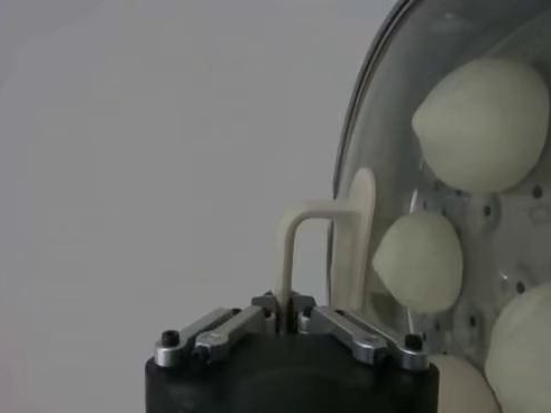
Query: Estimate the true distance between the spot at (x=480, y=352) and the spot at (x=47, y=328). [centimeters] Roughly is fine. Return JSON.
Result: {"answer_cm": 51}
Query: How far from the spot at (x=438, y=343) is the spot at (x=38, y=18)? [centimeters] Roughly is fine. Return JSON.
Result: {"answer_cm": 55}
Query: How far from the camera would you say the spot at (x=467, y=258) is? [centimeters] Roughly is fine. Return JSON.
Result: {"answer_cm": 25}
Query: The spot at (x=305, y=57) to the spot at (x=467, y=258), how far? [centimeters] Roughly is fine. Return JSON.
Result: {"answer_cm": 32}
Query: Depth ordering question: the spot at (x=38, y=18) in front of the spot at (x=480, y=352) relative to the camera? Return JSON.
Result: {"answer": false}
